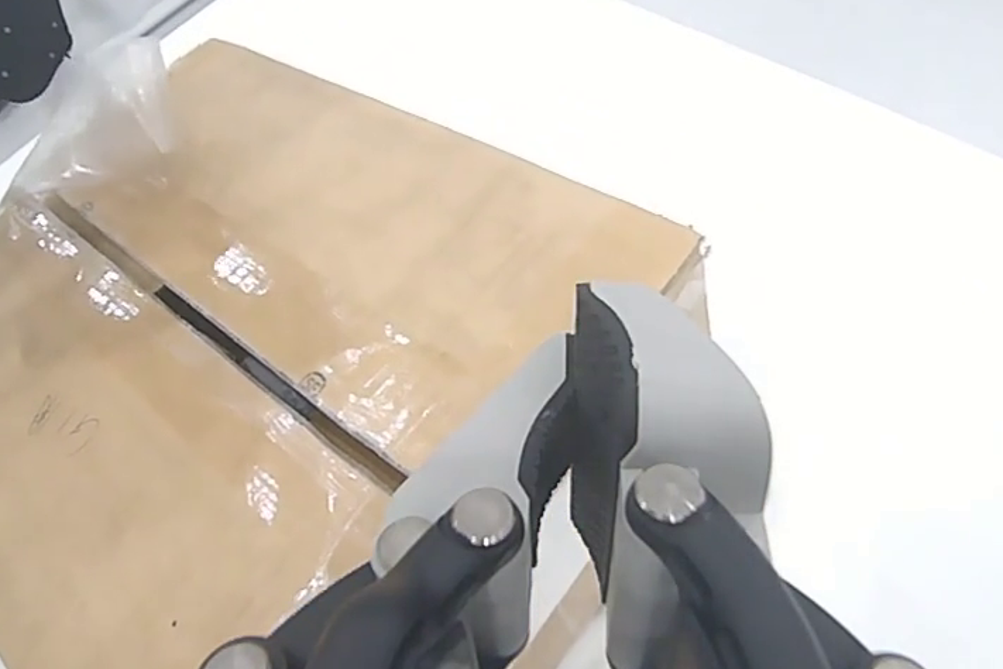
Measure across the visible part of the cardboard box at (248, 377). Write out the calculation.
Actual size: about 23.8 cm
Endpoints: (2, 657), (460, 137)
Size in the image = sqrt((460 - 2)^2 + (657 - 137)^2) = 693 px
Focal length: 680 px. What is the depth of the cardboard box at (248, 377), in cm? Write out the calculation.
Distance from the camera = focal length * actual size / size in the image = 680 * 23.8 / 693 = 23.4 cm
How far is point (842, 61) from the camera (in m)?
1.298
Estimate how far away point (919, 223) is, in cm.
38.9
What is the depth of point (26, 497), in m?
0.238
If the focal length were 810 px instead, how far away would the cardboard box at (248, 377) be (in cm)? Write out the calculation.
Distance from the camera = focal length * actual size / size in the image = 810 * 23.8 / 693 = 27.8 cm
